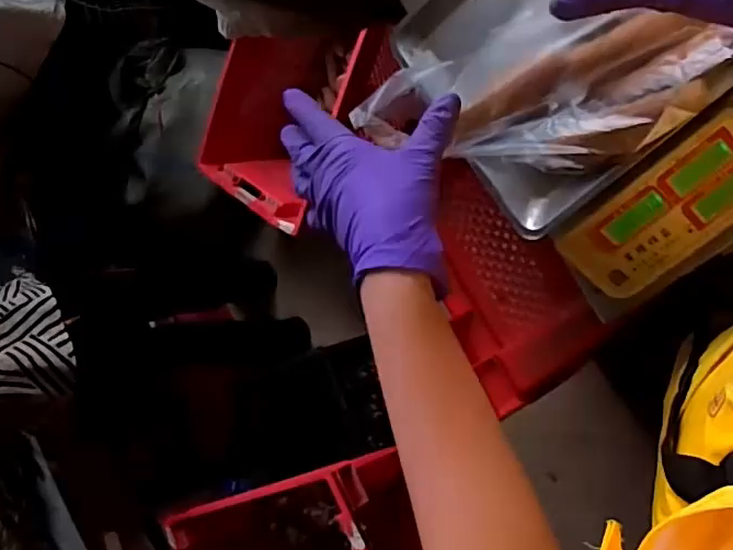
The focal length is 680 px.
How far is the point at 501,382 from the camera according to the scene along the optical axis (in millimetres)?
921

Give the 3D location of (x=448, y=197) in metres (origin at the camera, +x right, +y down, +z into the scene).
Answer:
(0.126, -0.121, 1.038)

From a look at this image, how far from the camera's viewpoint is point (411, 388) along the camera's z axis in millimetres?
395

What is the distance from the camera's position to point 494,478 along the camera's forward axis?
372 millimetres

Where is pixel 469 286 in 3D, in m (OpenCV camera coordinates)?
(0.152, 0.017, 0.986)

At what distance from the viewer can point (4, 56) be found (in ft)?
5.406

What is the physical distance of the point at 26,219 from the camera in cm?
182.2

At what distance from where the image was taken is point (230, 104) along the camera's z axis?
1743 millimetres

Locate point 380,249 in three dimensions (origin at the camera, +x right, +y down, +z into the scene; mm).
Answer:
(8, -15, 401)

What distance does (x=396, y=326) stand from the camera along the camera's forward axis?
1.325ft

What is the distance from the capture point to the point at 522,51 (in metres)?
0.515

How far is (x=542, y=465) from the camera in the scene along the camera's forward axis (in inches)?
63.72
